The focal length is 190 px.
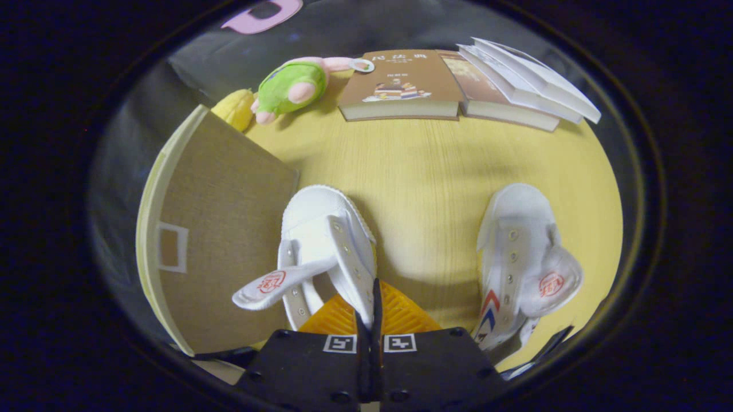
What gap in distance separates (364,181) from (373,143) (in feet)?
0.206

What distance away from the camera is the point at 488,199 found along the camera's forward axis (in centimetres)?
17.9

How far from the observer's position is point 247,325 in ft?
0.438

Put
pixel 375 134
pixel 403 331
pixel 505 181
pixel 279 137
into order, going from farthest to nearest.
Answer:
1. pixel 279 137
2. pixel 375 134
3. pixel 505 181
4. pixel 403 331

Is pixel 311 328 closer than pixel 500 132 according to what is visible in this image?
Yes

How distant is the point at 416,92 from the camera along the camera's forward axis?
193 millimetres

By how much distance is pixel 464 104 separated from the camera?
0.190 m

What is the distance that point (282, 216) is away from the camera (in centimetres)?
21.9

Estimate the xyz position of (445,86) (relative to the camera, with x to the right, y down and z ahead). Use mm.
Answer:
(104, -204, 188)

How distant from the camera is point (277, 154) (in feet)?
0.893

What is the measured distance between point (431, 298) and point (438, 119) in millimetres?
254

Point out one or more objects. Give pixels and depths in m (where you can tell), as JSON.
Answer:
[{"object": "green-and-pink plush toy", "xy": [292, 86], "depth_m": 0.201}, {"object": "yellow wooden tabletop", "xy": [424, 166], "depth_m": 0.206}, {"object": "brown fabric-covered storage box", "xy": [223, 228], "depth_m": 0.132}, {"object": "white canvas lace-up shoe", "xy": [323, 240]}]

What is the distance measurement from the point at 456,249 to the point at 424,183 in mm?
89

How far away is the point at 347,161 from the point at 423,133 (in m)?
0.108

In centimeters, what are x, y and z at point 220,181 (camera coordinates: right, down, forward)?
(-13.6, -3.3, 12.7)

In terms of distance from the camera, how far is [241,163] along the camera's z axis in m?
0.152

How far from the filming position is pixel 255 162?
0.169m

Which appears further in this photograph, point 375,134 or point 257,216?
point 375,134
